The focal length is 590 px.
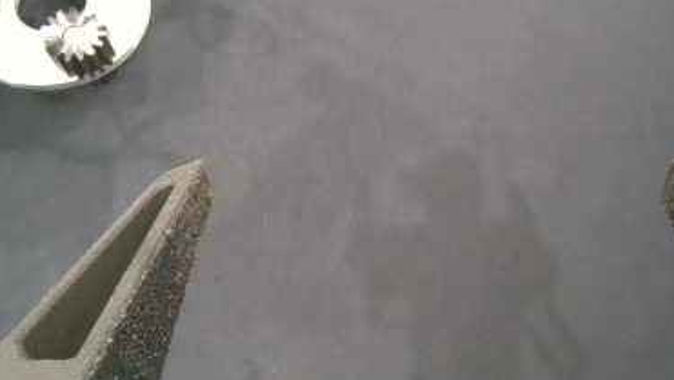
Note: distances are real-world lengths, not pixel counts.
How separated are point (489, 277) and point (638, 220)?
129 millimetres

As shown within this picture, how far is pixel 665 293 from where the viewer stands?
0.414m

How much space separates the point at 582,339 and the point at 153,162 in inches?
12.81

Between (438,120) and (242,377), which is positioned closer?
(242,377)

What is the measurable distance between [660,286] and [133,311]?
426 millimetres

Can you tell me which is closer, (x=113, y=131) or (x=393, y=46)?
(x=113, y=131)

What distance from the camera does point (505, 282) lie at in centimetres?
41.0

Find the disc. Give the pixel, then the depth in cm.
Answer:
[0,51], 43.7 cm

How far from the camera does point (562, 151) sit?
0.447 m

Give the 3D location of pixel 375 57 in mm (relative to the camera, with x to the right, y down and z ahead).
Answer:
(31, -104, 465)

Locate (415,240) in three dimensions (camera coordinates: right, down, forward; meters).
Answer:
(0.056, 0.036, 0.417)

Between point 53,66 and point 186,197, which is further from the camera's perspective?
point 53,66

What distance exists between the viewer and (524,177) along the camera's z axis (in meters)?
0.438

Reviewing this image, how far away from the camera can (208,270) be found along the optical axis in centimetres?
40.2

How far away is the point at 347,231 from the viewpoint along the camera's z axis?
0.416 m

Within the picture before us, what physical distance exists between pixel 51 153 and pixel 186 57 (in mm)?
116

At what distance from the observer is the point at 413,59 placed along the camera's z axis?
466 millimetres

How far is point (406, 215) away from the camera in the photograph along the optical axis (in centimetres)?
42.3
